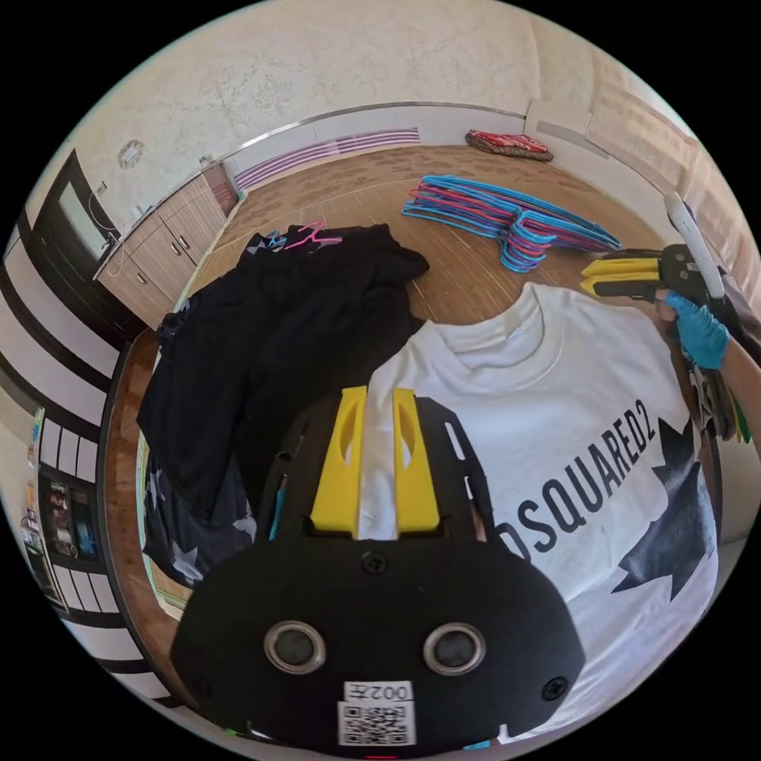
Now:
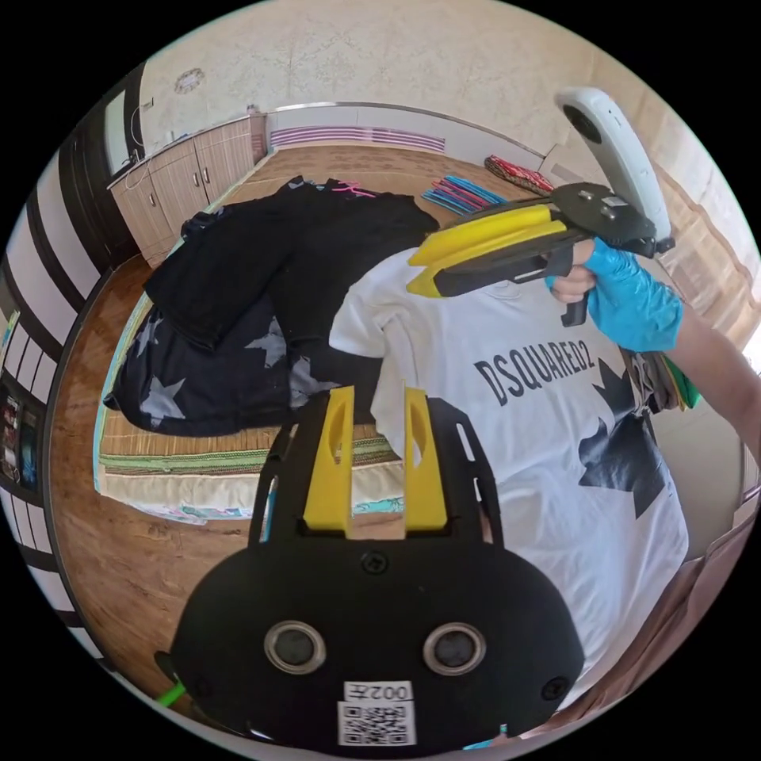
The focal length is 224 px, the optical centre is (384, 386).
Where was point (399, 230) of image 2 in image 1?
[372, 302]
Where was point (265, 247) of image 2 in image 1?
[222, 376]
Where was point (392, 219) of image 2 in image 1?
[359, 290]
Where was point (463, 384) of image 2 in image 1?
hidden
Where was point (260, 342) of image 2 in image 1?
[243, 523]
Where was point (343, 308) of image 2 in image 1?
hidden
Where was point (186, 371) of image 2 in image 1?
[196, 539]
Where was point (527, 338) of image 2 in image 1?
[571, 445]
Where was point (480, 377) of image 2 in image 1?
hidden
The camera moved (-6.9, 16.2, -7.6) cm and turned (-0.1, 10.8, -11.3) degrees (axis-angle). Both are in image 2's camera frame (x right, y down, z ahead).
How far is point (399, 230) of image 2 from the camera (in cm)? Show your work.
Match in image 1: (372, 302)
Lens distortion: too large to triangulate
Depth ≈ 33.6 cm
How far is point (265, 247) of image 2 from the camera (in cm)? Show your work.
Match in image 1: (222, 376)
Lens distortion: too large to triangulate
Depth ≈ 29.3 cm
